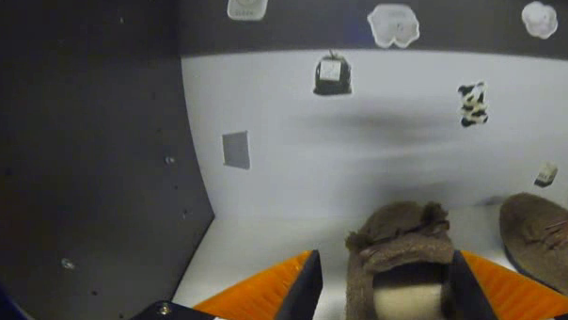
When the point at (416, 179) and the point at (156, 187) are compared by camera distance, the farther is the point at (416, 179).
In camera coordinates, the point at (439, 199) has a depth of 12.1 in.
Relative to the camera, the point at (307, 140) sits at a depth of 11.7 in.
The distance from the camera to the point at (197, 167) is 12.8 in.
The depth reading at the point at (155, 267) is 8.9 in.
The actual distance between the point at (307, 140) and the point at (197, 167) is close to 5.0 in.
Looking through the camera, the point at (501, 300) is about 3.1 in away.
